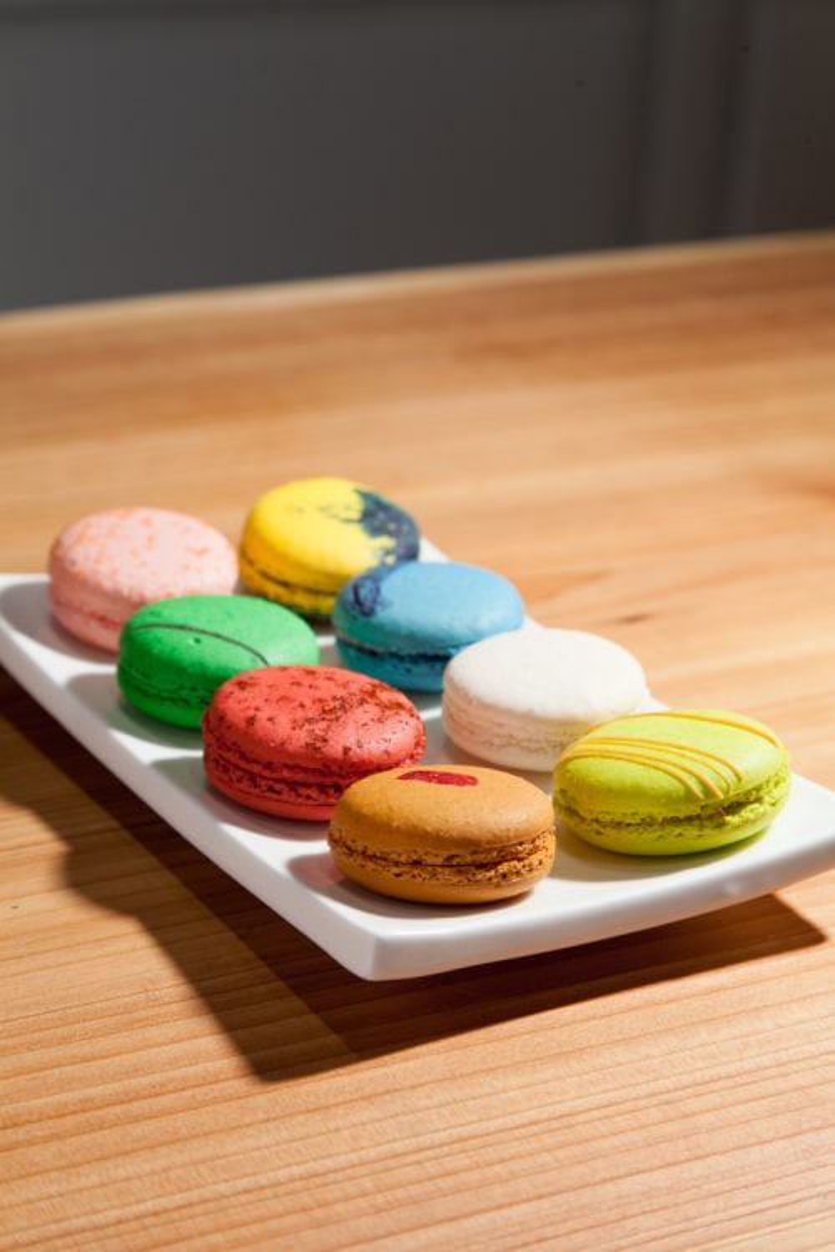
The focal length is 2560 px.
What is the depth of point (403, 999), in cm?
50.7
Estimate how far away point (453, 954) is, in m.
0.494
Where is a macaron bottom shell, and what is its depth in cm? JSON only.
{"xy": [445, 875], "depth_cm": 49.9}
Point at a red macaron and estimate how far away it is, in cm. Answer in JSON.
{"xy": [304, 737], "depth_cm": 53.1}
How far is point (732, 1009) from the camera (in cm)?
50.3
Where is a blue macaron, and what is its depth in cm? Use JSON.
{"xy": [420, 618], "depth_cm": 59.6}
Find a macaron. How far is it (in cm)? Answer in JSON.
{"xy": [672, 782], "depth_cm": 51.6}
